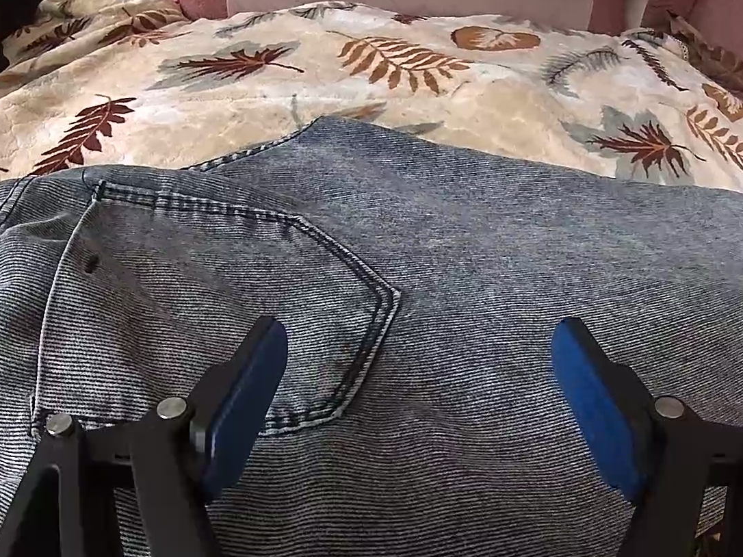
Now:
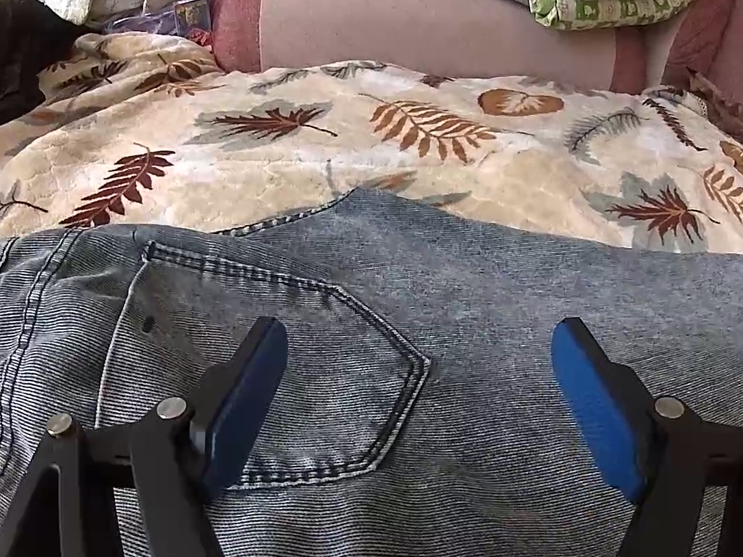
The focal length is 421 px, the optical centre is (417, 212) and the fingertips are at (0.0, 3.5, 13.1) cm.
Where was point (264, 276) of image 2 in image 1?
[219, 209]
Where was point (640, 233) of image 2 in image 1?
[622, 165]
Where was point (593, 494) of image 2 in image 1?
[587, 441]
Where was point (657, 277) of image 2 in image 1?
[643, 208]
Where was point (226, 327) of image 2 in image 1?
[176, 264]
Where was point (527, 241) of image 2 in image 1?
[504, 167]
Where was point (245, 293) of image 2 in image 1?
[200, 228]
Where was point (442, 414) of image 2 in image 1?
[415, 352]
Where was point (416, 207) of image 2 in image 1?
[384, 133]
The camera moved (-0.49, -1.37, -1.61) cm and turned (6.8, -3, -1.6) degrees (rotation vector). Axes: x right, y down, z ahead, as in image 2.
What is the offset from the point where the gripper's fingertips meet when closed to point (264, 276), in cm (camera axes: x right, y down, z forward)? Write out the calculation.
Match in image 1: (219, 209)
Lens distortion: too large to triangulate
Estimated depth ≈ 18.8 cm
Right of the camera ≈ -7.2 cm
Down from the camera ≈ 3.0 cm
From the fingertips = (right, down, depth) - fingertips = (-7.2, 3.0, 18.8) - (0.0, 3.5, 13.1) = (-7.2, -0.5, 5.7) cm
Between the fingers? no
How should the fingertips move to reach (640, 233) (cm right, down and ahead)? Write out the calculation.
Match in image 1: (622, 165)
Lens distortion: too large to triangulate
Estimated depth ≈ 29.9 cm
Right of the camera ≈ 17.6 cm
Down from the camera ≈ 1.6 cm
From the fingertips = (right, down, depth) - fingertips = (17.6, 1.6, 29.9) - (0.0, 3.5, 13.1) = (17.6, -1.9, 16.8) cm
Between the fingers? no
